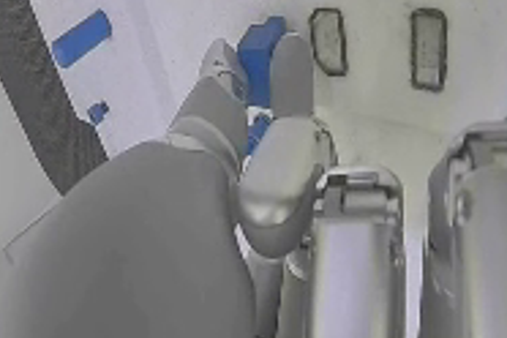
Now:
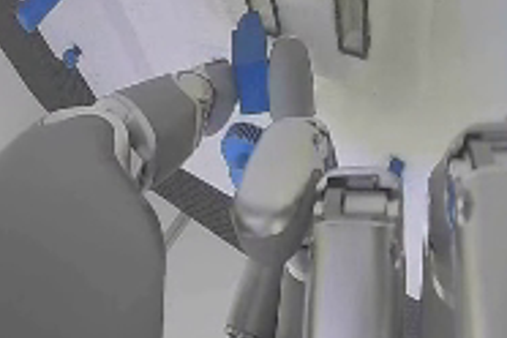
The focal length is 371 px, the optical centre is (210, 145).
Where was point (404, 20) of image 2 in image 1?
[480, 48]
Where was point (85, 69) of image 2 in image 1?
[107, 128]
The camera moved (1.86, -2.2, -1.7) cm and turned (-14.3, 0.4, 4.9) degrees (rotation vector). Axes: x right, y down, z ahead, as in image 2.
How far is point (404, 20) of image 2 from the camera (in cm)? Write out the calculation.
In image 1: (480, 48)
Lens distortion: too large to triangulate
Depth by eye ≈ 10.0 cm
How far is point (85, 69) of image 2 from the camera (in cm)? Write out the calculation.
In image 1: (107, 128)
Lens distortion: too large to triangulate
Depth by eye ≈ 30.0 cm
